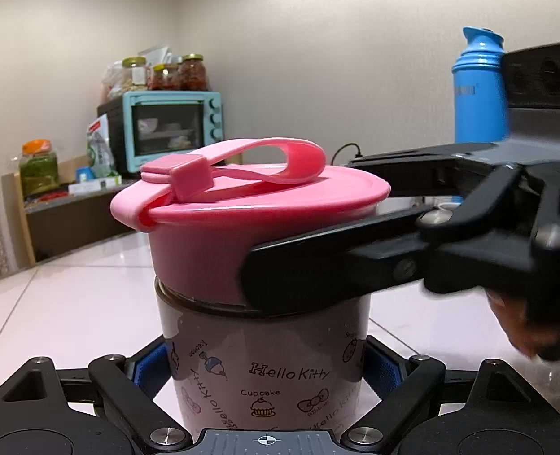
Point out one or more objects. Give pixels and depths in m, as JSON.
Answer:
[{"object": "printed bottle", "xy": [265, 365], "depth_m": 0.086}, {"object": "white counter", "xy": [41, 303], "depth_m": 0.320}]

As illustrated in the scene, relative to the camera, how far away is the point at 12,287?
1.176ft

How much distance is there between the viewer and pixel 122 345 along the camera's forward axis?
0.824 ft

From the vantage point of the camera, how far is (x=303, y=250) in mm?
84

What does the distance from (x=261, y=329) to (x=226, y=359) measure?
0.048ft

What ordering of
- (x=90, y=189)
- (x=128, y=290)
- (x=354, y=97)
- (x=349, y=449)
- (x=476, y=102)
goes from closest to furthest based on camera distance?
(x=349, y=449) < (x=128, y=290) < (x=476, y=102) < (x=90, y=189) < (x=354, y=97)

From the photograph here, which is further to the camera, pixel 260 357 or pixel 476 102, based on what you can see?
pixel 476 102

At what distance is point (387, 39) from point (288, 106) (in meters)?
0.437

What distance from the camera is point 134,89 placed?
103.4 centimetres

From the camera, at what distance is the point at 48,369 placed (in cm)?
7.2

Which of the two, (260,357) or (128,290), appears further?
(128,290)

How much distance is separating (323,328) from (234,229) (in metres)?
0.036

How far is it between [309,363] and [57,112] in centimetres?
136.2

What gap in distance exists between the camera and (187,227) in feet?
0.261

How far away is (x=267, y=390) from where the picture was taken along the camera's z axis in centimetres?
8.7

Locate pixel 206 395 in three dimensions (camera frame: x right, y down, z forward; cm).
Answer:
(-2.2, 5.1, 9.3)

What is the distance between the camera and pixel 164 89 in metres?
1.140

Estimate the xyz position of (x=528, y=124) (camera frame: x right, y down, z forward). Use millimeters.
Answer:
(130, -57, 134)
